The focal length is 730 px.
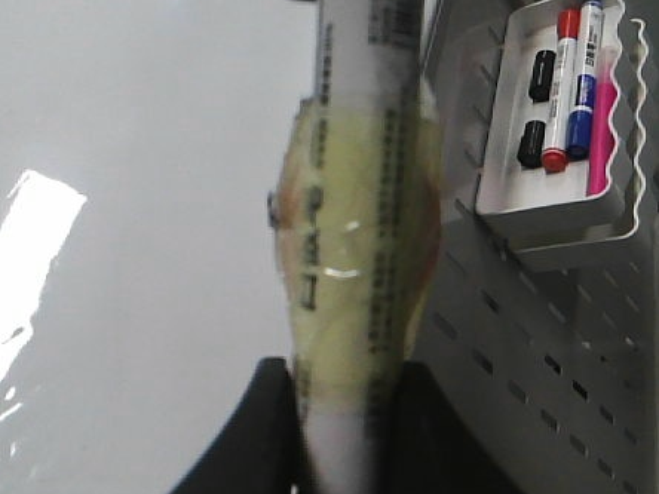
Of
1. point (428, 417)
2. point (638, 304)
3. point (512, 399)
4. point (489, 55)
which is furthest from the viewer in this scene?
point (638, 304)

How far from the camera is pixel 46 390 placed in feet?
0.831

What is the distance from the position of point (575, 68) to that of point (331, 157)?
17.62 inches

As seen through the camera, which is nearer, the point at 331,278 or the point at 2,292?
the point at 331,278

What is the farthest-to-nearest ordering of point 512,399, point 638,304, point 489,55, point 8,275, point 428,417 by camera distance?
point 638,304 → point 489,55 → point 512,399 → point 8,275 → point 428,417

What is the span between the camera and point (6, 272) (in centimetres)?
27.3

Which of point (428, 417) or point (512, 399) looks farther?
point (512, 399)

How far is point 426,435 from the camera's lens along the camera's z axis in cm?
9.0

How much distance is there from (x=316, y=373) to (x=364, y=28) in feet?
0.162

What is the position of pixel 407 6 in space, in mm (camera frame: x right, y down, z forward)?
(11, -33, 98)

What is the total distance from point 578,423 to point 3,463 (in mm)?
410

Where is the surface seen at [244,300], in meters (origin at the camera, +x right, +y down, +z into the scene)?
(-0.032, 0.020, 0.276)

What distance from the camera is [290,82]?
1.093 ft

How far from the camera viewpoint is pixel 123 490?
0.240 metres

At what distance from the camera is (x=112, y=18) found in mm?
342

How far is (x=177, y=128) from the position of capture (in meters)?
0.314

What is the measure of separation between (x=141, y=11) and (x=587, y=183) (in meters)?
0.278

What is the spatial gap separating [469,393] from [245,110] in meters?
0.217

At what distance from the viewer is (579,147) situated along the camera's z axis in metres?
0.461

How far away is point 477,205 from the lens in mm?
471

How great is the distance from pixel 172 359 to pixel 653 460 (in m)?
0.505

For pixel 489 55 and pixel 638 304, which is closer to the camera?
pixel 489 55

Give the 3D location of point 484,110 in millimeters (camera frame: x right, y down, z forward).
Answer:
(110, -97, 511)
